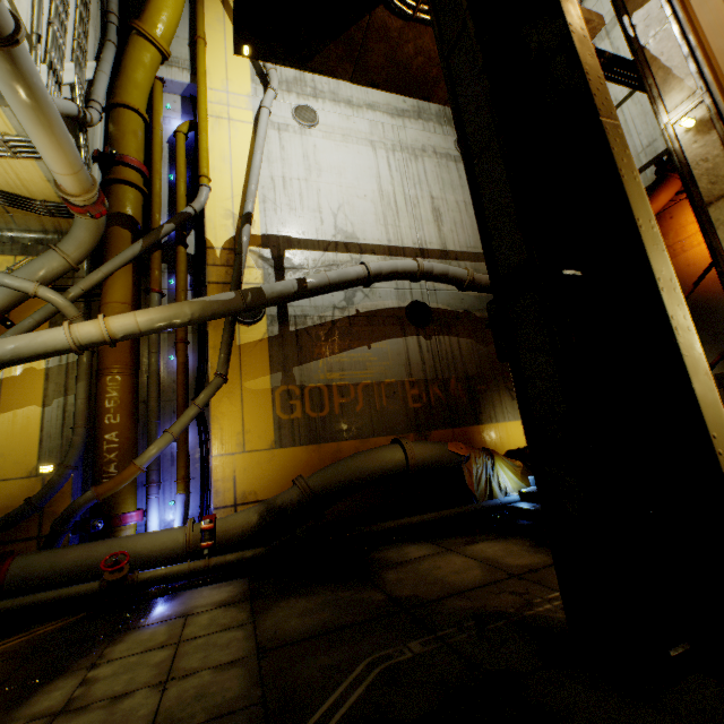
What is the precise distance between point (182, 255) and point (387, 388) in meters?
5.97

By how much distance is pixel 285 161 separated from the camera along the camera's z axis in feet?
33.7

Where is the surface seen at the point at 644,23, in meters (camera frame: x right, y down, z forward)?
(4.61, -5.54, 5.92)

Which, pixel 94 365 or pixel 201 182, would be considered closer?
pixel 94 365

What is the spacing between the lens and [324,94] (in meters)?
11.4

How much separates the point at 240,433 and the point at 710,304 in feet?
33.2

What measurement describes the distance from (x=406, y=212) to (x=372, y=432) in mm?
6877

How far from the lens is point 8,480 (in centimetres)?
653

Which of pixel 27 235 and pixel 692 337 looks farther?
pixel 27 235

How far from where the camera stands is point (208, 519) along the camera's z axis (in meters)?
6.12

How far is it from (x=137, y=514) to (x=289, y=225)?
7538mm

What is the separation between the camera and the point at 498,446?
10047mm

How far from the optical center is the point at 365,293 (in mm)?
9977

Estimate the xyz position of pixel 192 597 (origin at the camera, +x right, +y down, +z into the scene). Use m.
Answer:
(-2.35, 3.28, 5.04)

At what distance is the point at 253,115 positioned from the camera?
1034cm

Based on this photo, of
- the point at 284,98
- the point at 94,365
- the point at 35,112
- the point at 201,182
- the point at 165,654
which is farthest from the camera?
the point at 284,98

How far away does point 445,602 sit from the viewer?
12.8 ft

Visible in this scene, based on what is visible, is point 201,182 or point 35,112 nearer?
point 35,112

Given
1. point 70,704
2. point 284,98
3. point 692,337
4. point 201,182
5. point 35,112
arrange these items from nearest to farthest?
point 692,337 < point 70,704 < point 35,112 < point 201,182 < point 284,98

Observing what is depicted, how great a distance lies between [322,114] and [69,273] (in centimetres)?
837

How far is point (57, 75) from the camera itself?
20.6 ft

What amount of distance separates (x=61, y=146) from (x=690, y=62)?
941 centimetres

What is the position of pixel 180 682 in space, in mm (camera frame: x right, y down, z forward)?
(-1519, 2684, 3029)
